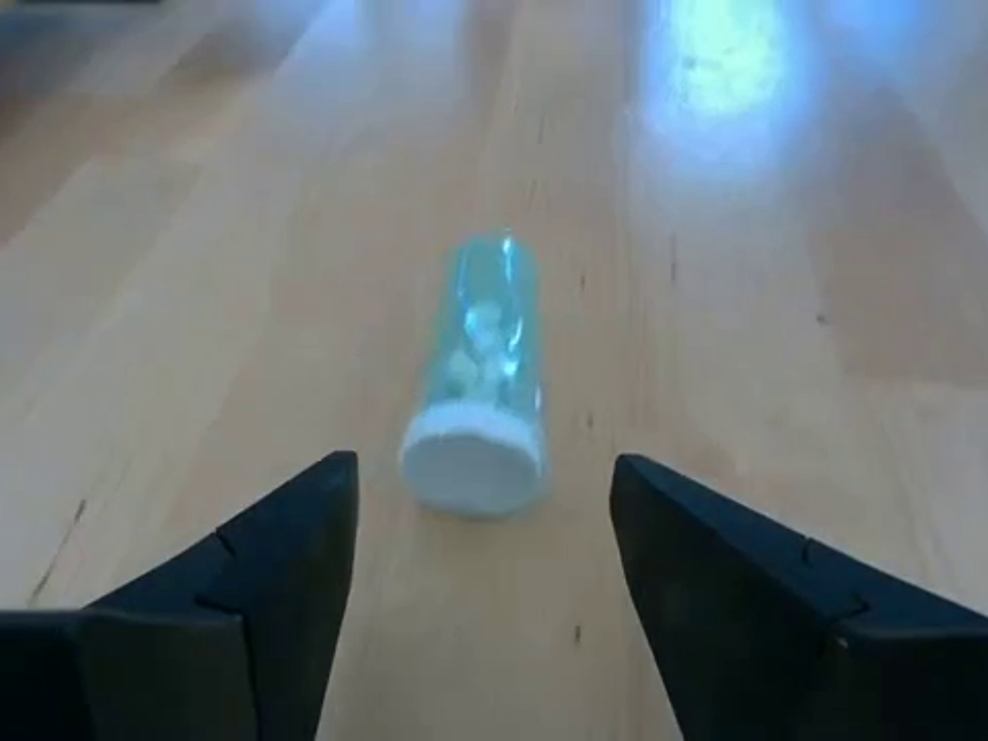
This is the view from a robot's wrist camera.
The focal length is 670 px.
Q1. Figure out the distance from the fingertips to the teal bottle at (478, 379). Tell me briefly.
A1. Something like 27 mm.

